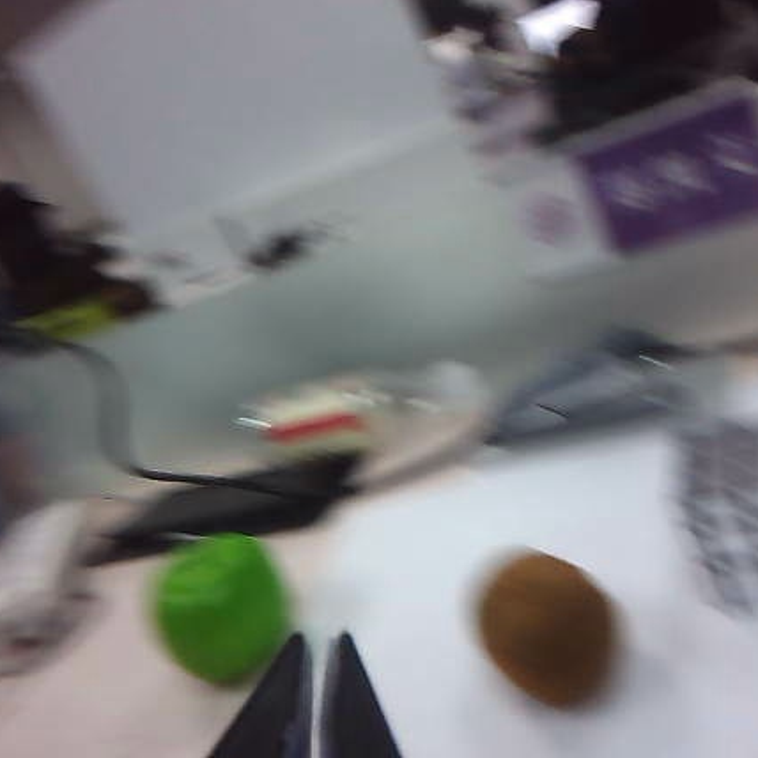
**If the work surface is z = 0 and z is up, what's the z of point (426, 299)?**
approx. 9.7 centimetres

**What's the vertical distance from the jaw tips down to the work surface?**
approx. 21.9 centimetres

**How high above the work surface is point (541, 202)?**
approx. 14.4 centimetres

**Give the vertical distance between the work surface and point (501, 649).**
approx. 4.0 centimetres

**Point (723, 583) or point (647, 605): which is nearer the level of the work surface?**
point (647, 605)

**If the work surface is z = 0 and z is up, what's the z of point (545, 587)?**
approx. 5.3 centimetres

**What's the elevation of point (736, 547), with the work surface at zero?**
approx. 3.8 centimetres

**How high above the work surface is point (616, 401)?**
approx. 1.6 centimetres

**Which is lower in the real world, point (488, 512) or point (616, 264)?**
point (488, 512)

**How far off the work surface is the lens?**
approx. 27.5 centimetres

